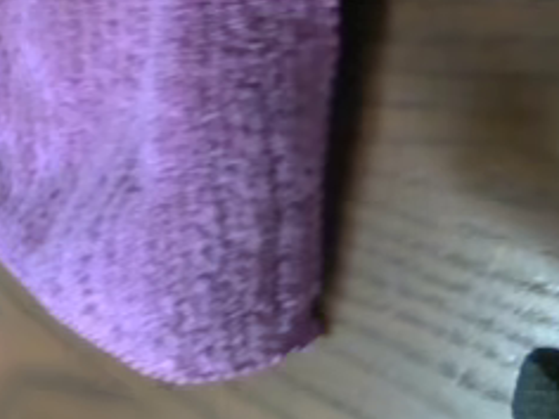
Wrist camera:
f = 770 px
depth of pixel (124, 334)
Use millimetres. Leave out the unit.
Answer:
131
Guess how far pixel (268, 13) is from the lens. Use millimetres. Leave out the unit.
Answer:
109
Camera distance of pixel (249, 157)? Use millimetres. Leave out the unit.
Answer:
113
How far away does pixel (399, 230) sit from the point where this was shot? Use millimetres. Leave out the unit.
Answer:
116
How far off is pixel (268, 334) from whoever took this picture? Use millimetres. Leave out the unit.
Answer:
127
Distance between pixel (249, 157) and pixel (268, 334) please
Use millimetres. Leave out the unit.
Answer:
31
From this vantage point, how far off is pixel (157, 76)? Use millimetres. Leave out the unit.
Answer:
117
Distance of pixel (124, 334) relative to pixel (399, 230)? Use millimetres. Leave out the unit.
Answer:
50
